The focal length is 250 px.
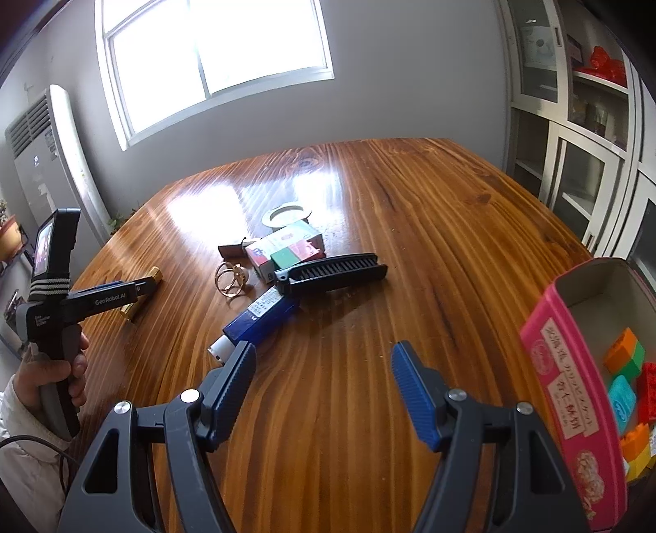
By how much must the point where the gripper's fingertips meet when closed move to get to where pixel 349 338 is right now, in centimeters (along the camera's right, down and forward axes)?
(2.0, 1.0, 6.8)

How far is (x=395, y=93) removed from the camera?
0.940 meters

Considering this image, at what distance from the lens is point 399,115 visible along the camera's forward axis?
3.349ft

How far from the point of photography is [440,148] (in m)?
0.549

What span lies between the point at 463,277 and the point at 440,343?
0.083 m

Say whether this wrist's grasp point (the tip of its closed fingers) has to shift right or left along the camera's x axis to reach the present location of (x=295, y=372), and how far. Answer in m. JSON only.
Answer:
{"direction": "left", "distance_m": 0.022}

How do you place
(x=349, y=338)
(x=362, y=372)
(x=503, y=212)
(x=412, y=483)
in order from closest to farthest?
1. (x=412, y=483)
2. (x=362, y=372)
3. (x=349, y=338)
4. (x=503, y=212)

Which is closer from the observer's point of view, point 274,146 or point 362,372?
point 362,372

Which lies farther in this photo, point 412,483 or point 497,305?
point 497,305

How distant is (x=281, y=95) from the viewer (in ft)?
3.205

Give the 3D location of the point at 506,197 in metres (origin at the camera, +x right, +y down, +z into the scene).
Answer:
(0.313, -0.142, 0.331)

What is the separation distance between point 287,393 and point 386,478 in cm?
9.3

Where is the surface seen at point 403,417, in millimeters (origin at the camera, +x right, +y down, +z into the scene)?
(53, 91, 143)

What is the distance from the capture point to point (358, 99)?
982 millimetres

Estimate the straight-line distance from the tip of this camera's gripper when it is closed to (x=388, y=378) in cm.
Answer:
6.8

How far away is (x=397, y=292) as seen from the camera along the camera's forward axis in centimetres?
22.4

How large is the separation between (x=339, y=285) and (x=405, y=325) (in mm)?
67

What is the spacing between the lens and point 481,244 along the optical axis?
0.831 feet

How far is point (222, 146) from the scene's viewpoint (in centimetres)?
114.6

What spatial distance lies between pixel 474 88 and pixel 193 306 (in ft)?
4.928

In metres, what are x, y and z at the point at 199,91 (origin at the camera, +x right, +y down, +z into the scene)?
(-0.695, -1.070, 0.997)

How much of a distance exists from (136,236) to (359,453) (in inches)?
23.30

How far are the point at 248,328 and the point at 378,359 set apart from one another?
0.341 feet

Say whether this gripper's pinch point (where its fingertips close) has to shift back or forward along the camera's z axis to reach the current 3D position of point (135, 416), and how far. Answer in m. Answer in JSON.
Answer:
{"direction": "back", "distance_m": 0.070}

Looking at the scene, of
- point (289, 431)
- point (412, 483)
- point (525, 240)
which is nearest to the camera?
point (412, 483)

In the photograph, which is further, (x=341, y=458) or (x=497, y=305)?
(x=497, y=305)

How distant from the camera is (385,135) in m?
1.101
